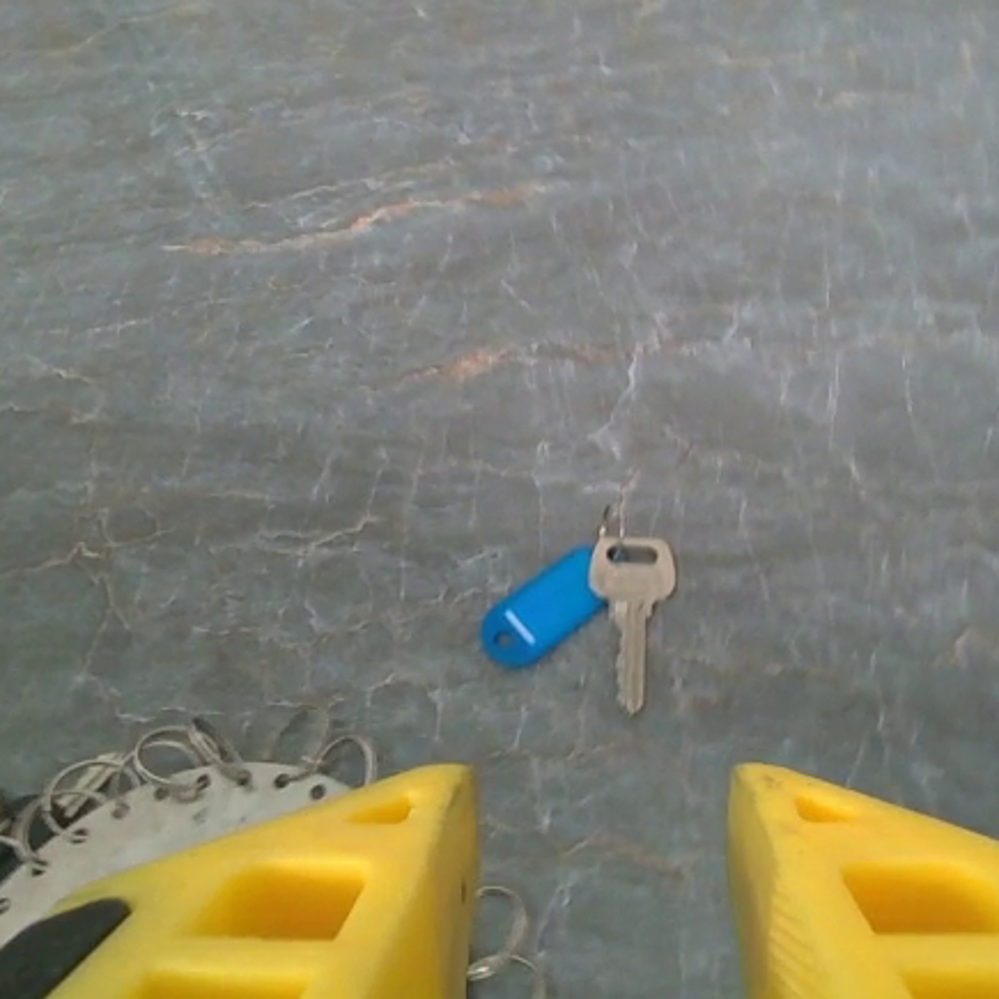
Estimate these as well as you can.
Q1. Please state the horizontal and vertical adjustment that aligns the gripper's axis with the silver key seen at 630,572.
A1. The in-plane displacement from the gripper axis to the silver key seen at 630,572 amounts to 0.8 centimetres to the right and 7.1 centimetres down.

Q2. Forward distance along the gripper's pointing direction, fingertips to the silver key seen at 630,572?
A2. 15.6 centimetres in the pointing direction.

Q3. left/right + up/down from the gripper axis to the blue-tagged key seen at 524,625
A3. It's 2.3 centimetres to the left and 8.2 centimetres down in the gripper's frame.

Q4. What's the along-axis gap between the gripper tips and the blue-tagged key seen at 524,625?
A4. The blue-tagged key seen at 524,625: 14.5 centimetres.

